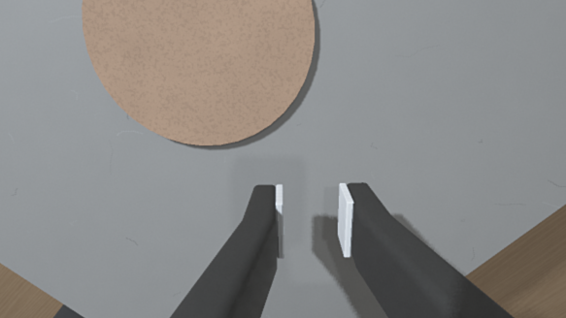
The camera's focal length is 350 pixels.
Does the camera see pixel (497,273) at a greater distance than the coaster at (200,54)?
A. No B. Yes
B.
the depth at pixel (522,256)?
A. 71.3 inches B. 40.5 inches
B.
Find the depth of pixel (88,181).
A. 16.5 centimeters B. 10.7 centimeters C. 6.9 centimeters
A.
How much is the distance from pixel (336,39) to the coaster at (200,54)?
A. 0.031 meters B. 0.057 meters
B.
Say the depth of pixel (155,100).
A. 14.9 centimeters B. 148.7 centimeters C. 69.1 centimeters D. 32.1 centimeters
A.
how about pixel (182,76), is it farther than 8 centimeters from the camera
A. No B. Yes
B.
